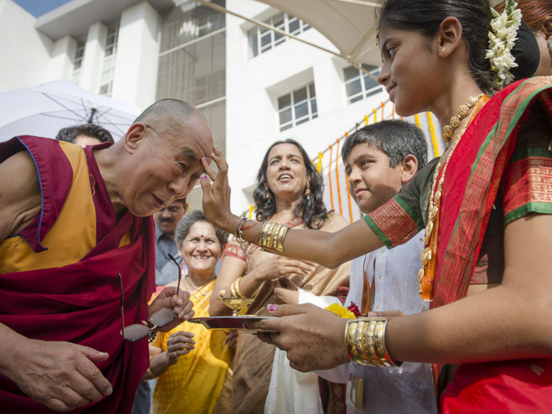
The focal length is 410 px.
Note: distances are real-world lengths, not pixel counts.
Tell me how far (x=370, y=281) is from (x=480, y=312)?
136 cm

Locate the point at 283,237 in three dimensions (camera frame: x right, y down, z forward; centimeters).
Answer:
(4, 16, 217)

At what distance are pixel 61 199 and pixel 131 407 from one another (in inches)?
47.7

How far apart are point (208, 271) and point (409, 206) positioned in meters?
2.43

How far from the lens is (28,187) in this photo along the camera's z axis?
1.83 metres

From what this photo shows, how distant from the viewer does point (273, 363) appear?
251cm

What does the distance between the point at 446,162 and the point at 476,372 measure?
71 cm

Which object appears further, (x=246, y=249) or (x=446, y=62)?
(x=246, y=249)

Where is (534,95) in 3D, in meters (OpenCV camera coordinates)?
(0.67, -0.29, 1.08)

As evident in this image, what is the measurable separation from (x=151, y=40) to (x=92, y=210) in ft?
53.5

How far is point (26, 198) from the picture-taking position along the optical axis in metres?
1.83

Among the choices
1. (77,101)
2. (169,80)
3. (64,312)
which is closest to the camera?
(64,312)

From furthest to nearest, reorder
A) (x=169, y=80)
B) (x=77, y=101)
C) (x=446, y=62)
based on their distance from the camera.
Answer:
(x=169, y=80)
(x=77, y=101)
(x=446, y=62)

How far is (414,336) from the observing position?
44.0 inches

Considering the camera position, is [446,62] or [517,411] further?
[446,62]

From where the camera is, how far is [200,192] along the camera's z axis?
12.1 meters

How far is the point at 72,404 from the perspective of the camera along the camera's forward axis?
1.55 meters

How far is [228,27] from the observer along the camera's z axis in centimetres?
1292

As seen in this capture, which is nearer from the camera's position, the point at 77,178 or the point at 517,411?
the point at 517,411

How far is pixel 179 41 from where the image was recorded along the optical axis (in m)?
15.8

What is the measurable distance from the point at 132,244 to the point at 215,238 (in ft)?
5.53

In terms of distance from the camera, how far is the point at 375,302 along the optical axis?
2.28m

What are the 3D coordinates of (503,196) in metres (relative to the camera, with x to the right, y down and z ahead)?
(0.66, -0.03, 1.20)
